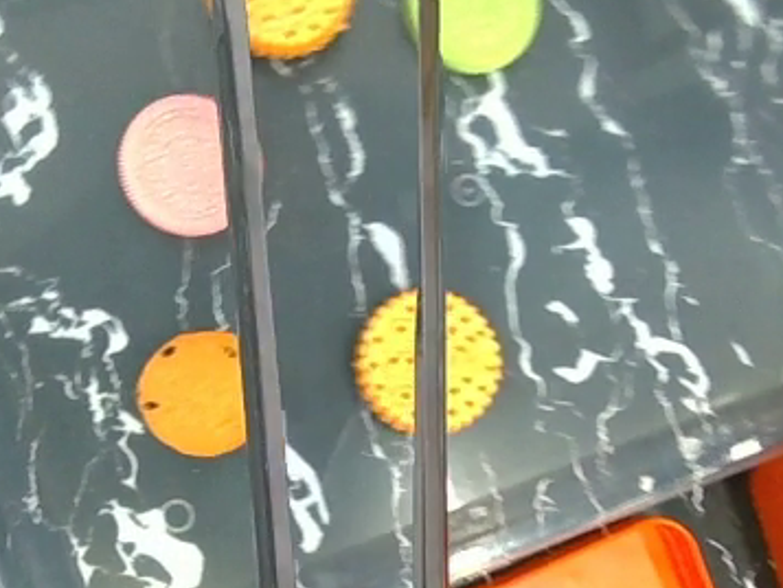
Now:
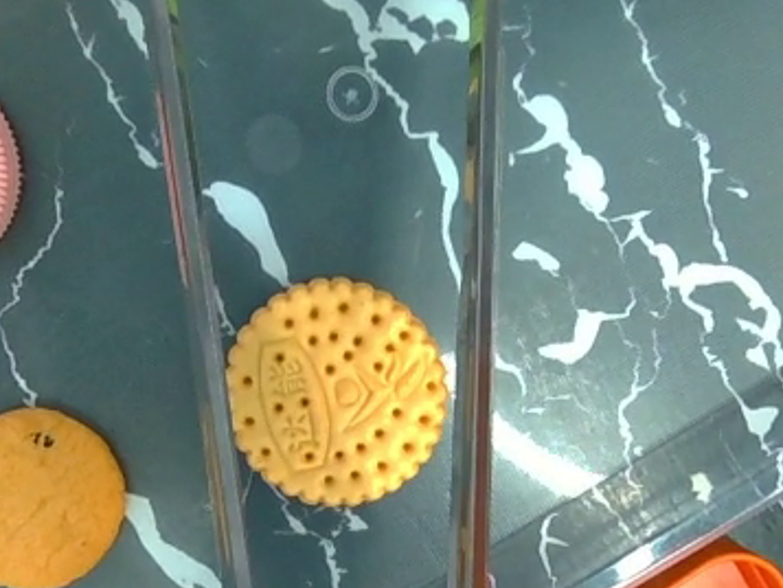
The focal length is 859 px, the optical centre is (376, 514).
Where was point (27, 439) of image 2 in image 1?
[219, 349]
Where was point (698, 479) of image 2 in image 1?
[645, 478]
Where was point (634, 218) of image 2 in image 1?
[625, 301]
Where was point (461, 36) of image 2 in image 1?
[539, 173]
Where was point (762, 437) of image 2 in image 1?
[687, 456]
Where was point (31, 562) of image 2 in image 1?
[200, 431]
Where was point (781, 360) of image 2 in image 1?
[705, 409]
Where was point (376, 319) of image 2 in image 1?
[464, 319]
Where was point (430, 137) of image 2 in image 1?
[511, 226]
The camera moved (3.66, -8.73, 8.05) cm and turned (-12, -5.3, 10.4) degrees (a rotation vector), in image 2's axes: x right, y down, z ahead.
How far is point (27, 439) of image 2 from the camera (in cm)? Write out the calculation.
In image 1: (219, 349)
Lens distortion: small
Without the rotation = (219, 349) rotated by (12, 5.3, -10.4) degrees = (248, 183)
Shift in y = 183 - 439 = -256 px
Pixels from centre = 183 - 514 = -331 px
Depth = (focal length * move down - pixels from centre * move ahead) / shift = (859 * (-8.73) - (-331) * 8.05) / (-256) = (-7499.07 - (-2664.55)) / (-256) = -4834.52 / (-256) = 18.9 cm
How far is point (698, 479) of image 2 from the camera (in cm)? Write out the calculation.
In image 1: (645, 478)
Lens distortion: small
Without the rotation = (645, 478) rotated by (12, 5.3, -10.4) degrees = (718, 230)
Shift in y = 230 - 479 = -249 px
Pixels from centre = 230 - 514 = -284 px
Depth = (focal length * move down - pixels from centre * move ahead) / shift = (859 * (-8.73) - (-284) * 8.05) / (-249) = (-7499.07 - (-2286.2)) / (-249) = -5212.87 / (-249) = 20.9 cm
